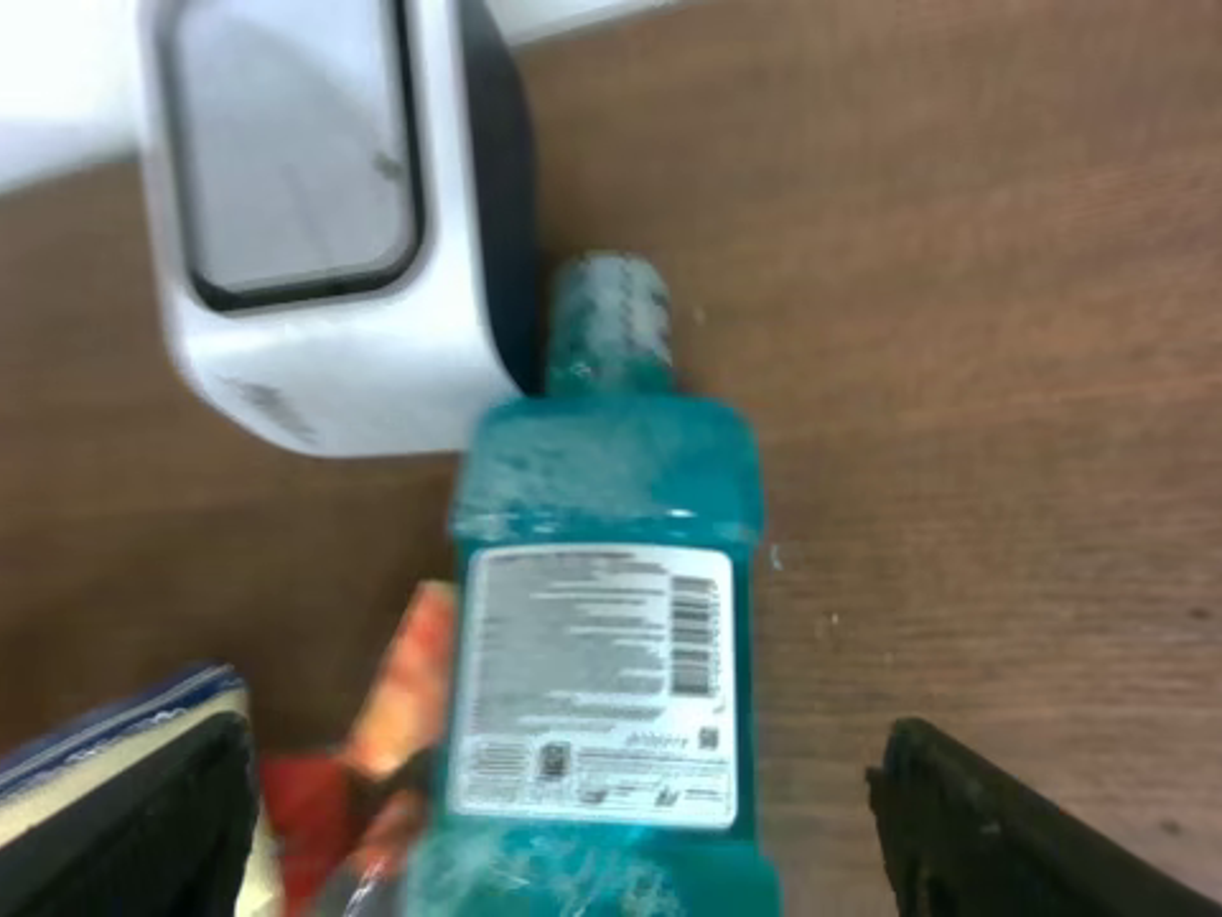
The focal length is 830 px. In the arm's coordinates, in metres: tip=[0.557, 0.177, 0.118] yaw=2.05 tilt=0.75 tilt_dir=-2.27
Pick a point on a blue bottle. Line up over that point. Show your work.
Blue bottle: at (596, 775)
Where the gripper would land: (683, 723)
Error right in the picture ≈ -0.016 m
Error up in the picture ≈ -0.010 m
Picture right, in the arm's axes = (cos(yaw), sin(yaw)) = (cos(2.05), sin(2.05)) = (-0.461, 0.887)
Picture up, in the arm's axes = (-sin(yaw), cos(yaw)) = (-0.887, -0.461)
Move = error right · picture right + error up · picture up = -0.016 · (-0.461, 0.887) + (-0.010) · (-0.887, -0.461) = (0.016, -0.010) m
Target = tip + move = (0.557, 0.177) + (0.016, -0.010) = (0.573, 0.167) m
Length of the move = √(0.016² + (-0.010)²) = 0.019 m
Lined up to begin with (within 0.02 m)? 0.019 < 0.02, so yes
